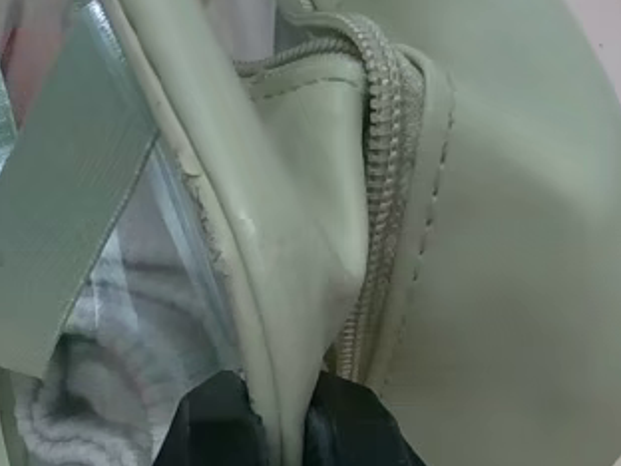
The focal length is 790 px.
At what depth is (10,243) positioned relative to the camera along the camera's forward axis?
0.406 feet

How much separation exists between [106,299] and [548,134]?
0.250ft

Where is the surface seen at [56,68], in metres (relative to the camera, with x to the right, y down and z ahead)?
(-0.033, -0.022, 0.102)

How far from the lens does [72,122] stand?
0.105m

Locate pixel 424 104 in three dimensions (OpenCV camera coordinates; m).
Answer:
(0.013, -0.015, 0.097)

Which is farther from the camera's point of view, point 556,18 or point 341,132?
point 556,18

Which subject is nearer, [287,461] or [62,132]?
[287,461]

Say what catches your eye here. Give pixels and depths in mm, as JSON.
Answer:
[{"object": "pouch", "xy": [500, 235], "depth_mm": 105}]

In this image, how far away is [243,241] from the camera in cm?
7.8

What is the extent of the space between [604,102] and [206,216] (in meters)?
0.065

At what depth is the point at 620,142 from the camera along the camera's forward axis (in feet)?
0.379

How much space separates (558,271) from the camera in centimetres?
10.9

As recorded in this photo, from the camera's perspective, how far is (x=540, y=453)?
12.1 centimetres

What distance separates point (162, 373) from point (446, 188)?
2.25 inches

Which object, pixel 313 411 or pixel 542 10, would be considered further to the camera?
pixel 542 10

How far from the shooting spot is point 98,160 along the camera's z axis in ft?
0.343

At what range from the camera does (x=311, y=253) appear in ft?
0.275
